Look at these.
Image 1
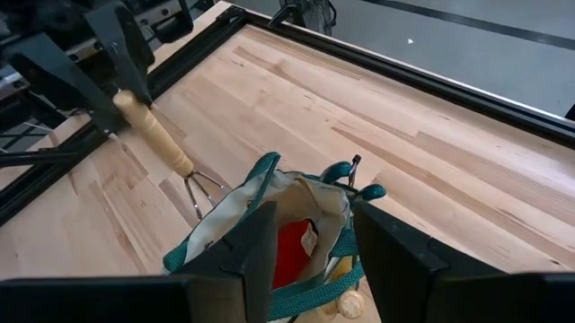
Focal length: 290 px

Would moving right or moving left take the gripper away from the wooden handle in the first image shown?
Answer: right
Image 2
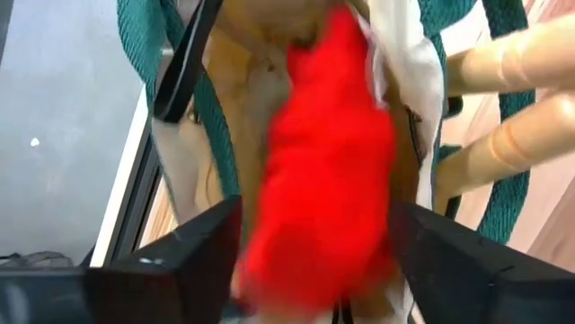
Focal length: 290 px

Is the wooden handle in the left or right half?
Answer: right
